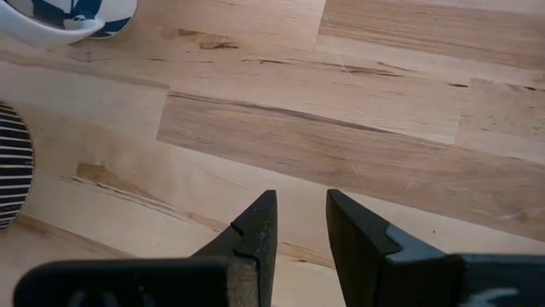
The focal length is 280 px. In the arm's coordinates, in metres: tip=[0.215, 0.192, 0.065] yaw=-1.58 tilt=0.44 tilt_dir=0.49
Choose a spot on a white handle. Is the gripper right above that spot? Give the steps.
White handle: pixel (43, 35)
Going straight down, the gripper lands at: (319, 185)
Error right in the image ≈ -0.149 m
Error up in the image ≈ 0.087 m
Image right, in the arm's axes = (cos(yaw), sin(yaw)) = (cos(-1.58), sin(-1.58)) = (-0.009, -1.000)
Image up, in the arm's axes = (-sin(yaw), cos(yaw)) = (1.000, -0.009)
Move = error right * image right + error up * image up = -0.149 * (-0.009, -1.000) + 0.087 * (1.000, -0.009) = (0.088, 0.148) m
New position = tip + move = (0.215, 0.192) + (0.088, 0.148) = (0.303, 0.340) m
Length of the move = sqrt(0.088^2 + 0.148^2) = 0.172 m
Lined up (within 0.02 m)? 0.172 >= 0.02, so no
